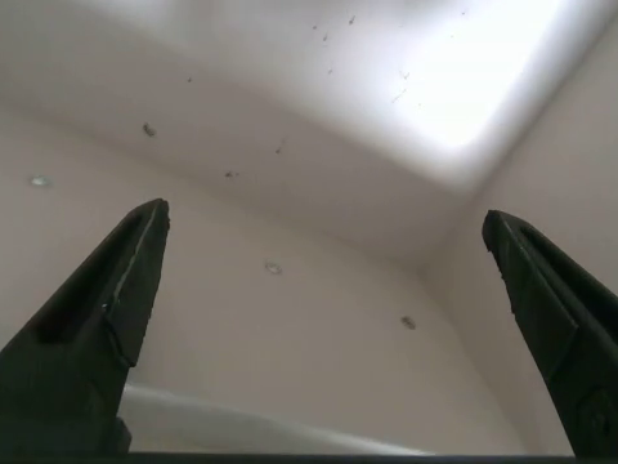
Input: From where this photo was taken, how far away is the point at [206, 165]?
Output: Looking through the camera, the point at [206, 165] is about 0.222 m away.
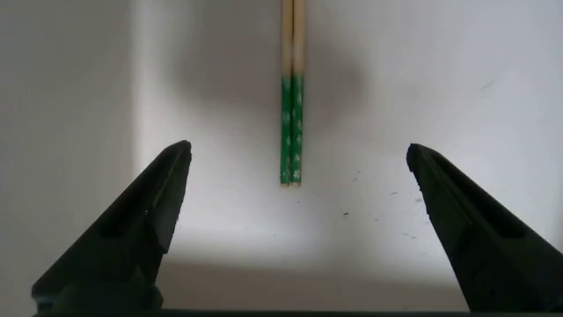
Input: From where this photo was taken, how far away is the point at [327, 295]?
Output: Looking through the camera, the point at [327, 295] is about 0.223 m away.
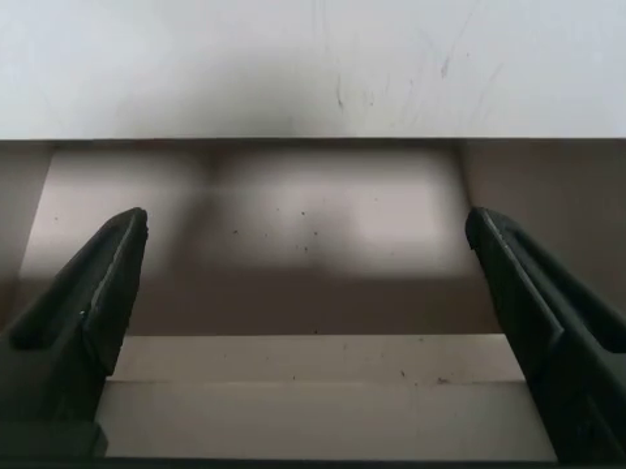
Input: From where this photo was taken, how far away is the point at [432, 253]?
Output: Looking through the camera, the point at [432, 253] is about 0.304 m away.
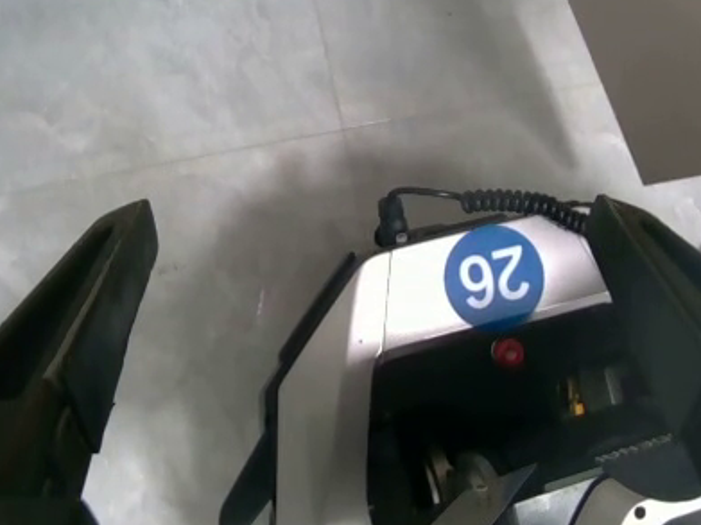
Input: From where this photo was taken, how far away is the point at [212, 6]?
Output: Looking through the camera, the point at [212, 6] is about 0.649 m away.
